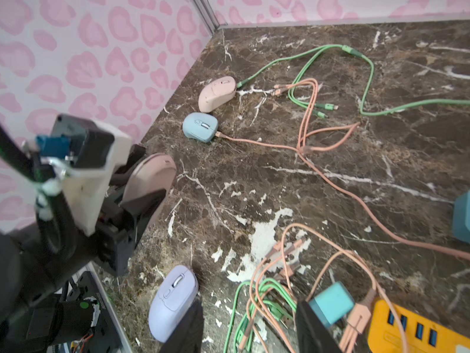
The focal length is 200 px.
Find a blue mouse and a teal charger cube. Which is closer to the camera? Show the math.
Blue mouse: at (199, 123), depth ≈ 43.9 cm
Teal charger cube: at (330, 304), depth ≈ 21.2 cm
Comparison: 21.2 < 43.9
Closer: teal charger cube
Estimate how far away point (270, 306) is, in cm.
26.5
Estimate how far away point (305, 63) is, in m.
0.42
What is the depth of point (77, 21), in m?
0.46
